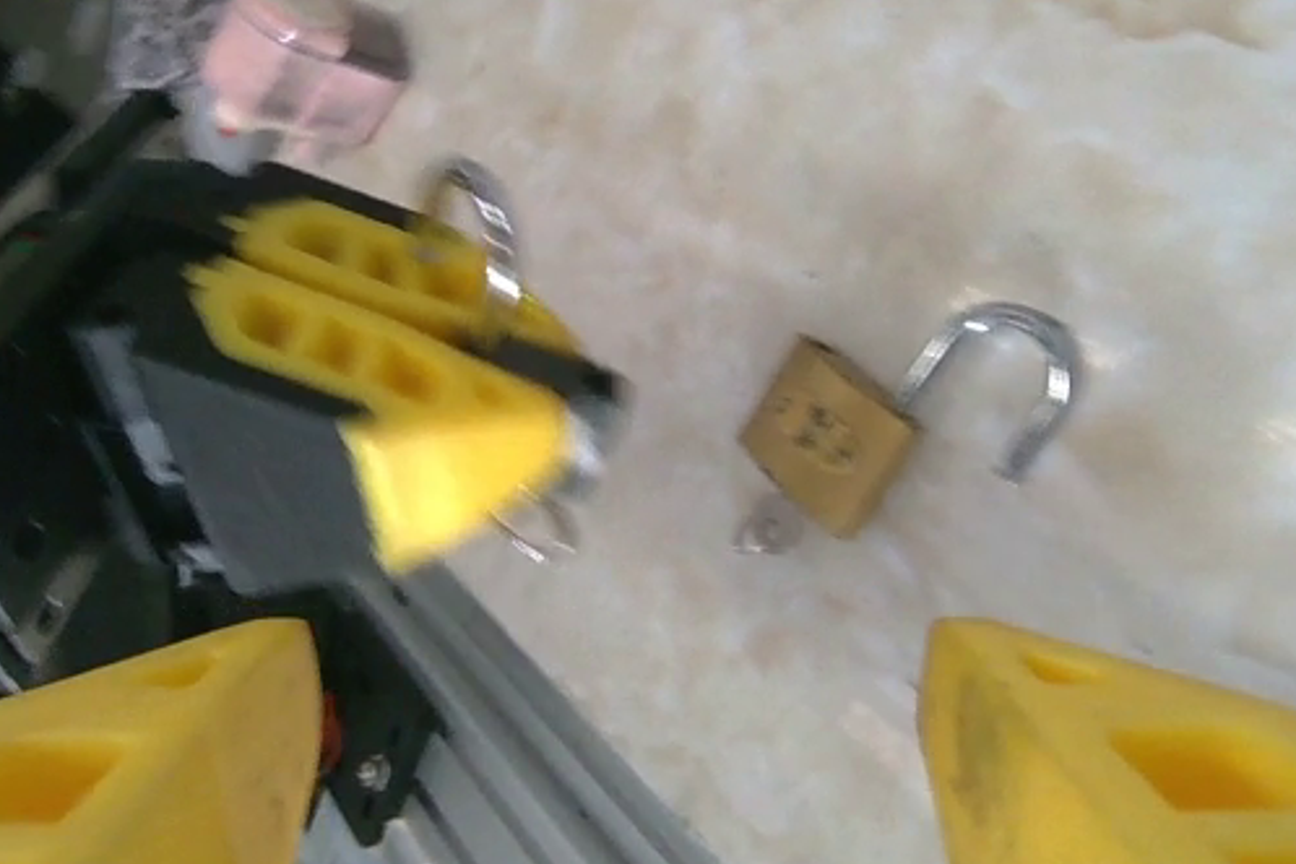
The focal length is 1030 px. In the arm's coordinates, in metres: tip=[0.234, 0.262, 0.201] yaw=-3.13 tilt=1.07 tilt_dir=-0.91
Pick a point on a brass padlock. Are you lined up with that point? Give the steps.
Brass padlock: at (828, 435)
Where the gripper would land if it went straight down: (1276, 638)
Offset right in the image ~ -0.097 m
Offset up in the image ~ 0.054 m
Image right, in the arm's axes = (cos(yaw), sin(yaw)) = (cos(-3.13), sin(-3.13)) = (-1.000, -0.012)
Image up, in the arm's axes = (-sin(yaw), cos(yaw)) = (0.012, -1.000)
Move = offset right * image right + offset up * image up = -0.097 * (-1.000, -0.012) + 0.054 * (0.012, -1.000) = (0.098, -0.053) m
Goal = tip + move = (0.234, 0.262) + (0.098, -0.053) = (0.332, 0.209) m
Distance to move = sqrt(0.098**2 + (-0.053)**2) = 0.111 m
Lined up (within 0.02 m)? 0.111 >= 0.02, so no
